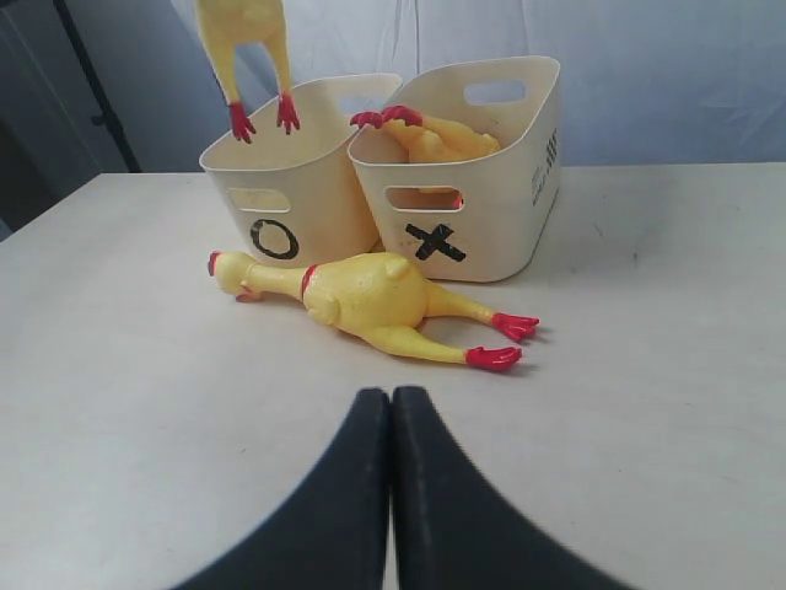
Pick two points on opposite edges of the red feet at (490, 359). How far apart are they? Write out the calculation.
Real size ≈ 4.4 cm
Opposite edges: (466, 359), (518, 359)
Size in pixels = 518 - 466 = 52 px
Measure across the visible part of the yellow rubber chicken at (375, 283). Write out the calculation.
Real size ≈ 8.2 cm
Opposite edges: (357, 336), (387, 252)
Size in pixels = √((387 - 357)² + (336 - 252)²) = 89 px
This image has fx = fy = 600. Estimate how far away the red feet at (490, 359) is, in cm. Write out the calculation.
Distance = focal length × real size / size in pixels = 600 × 4.4 / 52 = 50.8 cm
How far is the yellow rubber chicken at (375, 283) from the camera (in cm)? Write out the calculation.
Distance = focal length × real size / size in pixels = 600 × 8.2 / 89 = 55.3 cm
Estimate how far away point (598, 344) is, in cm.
50.7
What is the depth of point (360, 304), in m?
0.548
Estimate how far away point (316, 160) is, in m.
0.589
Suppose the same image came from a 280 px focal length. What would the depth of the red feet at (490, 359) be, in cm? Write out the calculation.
Distance = focal length × real size / size in pixels = 280 × 4.4 / 52 = 23.7 cm
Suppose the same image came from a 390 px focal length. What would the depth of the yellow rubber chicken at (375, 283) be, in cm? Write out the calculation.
Distance = focal length × real size / size in pixels = 390 × 8.2 / 89 = 35.9 cm
